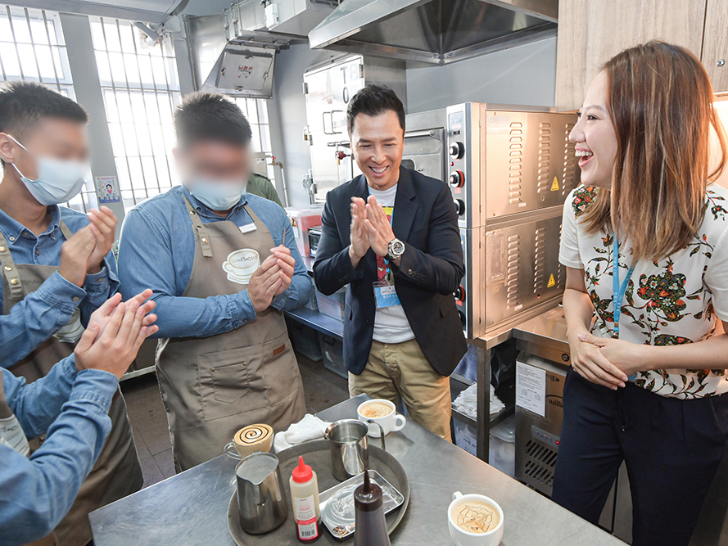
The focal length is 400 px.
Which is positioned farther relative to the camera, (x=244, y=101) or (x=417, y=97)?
(x=244, y=101)

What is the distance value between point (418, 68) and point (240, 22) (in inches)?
68.0

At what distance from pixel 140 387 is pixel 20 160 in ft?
9.93

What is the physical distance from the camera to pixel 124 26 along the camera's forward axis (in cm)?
420

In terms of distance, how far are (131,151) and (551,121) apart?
13.7 feet

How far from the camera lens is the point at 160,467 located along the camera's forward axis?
259 centimetres

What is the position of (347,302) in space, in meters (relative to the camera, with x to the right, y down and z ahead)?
(-0.07, 0.13, 1.76)

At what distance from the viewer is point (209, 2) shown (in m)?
4.00

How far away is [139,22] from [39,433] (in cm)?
448

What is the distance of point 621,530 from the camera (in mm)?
1854

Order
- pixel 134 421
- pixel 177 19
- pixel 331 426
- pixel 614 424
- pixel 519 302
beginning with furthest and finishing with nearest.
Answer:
1. pixel 177 19
2. pixel 134 421
3. pixel 519 302
4. pixel 614 424
5. pixel 331 426

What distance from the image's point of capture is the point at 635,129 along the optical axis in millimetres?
1096

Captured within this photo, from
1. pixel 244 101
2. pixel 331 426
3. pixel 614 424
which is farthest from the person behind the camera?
pixel 244 101

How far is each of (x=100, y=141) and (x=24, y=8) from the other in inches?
151

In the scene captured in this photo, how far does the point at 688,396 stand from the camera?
3.79 feet

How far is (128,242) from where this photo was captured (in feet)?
4.22

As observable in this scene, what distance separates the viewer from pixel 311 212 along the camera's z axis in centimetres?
362

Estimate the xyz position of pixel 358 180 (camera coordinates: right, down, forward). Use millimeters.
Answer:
(-27, -402, 1756)

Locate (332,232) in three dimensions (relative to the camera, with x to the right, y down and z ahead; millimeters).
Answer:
(-135, -172, 1726)

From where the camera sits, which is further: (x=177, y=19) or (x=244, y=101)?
(x=244, y=101)

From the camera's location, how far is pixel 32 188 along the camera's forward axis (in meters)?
1.22

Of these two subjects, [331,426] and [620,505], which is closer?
[331,426]

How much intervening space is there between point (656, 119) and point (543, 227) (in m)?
1.23
